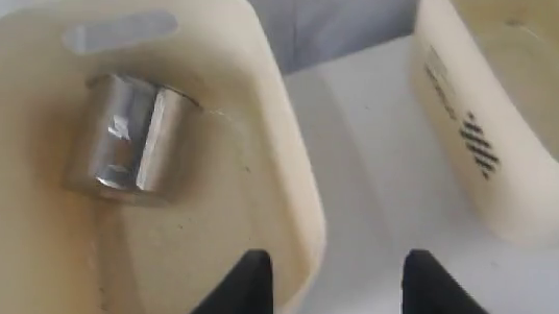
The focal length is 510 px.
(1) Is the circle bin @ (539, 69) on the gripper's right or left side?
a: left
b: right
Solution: b
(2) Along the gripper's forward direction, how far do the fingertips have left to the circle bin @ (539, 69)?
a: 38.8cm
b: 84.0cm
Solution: a
